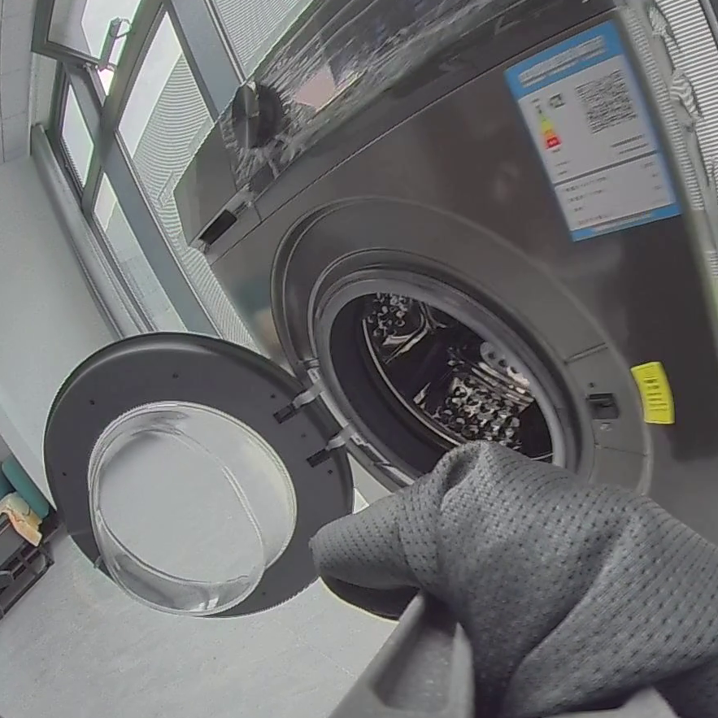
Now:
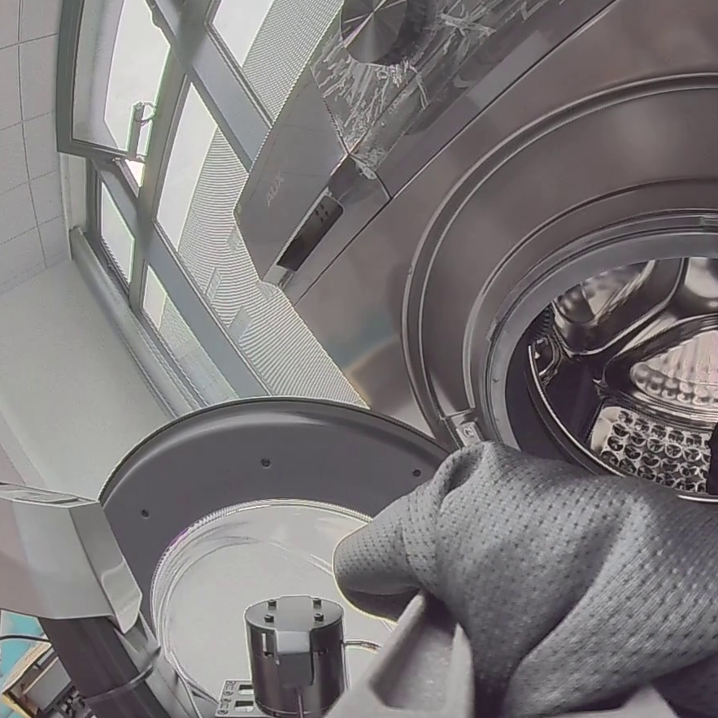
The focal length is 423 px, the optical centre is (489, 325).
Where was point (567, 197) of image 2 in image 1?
[353, 247]
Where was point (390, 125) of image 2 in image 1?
[259, 181]
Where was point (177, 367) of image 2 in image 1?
[119, 271]
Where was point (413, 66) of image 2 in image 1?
[267, 154]
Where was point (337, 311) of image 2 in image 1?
[235, 278]
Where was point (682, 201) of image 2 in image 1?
[408, 264]
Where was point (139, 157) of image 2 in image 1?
[110, 66]
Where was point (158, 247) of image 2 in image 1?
[116, 155]
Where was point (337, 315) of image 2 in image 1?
[236, 280]
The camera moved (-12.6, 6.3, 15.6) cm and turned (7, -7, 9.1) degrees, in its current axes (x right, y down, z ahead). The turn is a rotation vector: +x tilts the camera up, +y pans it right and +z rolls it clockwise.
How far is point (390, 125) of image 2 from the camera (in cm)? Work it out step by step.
Match in image 1: (259, 181)
Lens distortion: too large to triangulate
Depth: about 23.6 cm
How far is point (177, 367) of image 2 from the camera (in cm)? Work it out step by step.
Match in image 1: (119, 271)
Lens distortion: too large to triangulate
Depth: about 297.3 cm
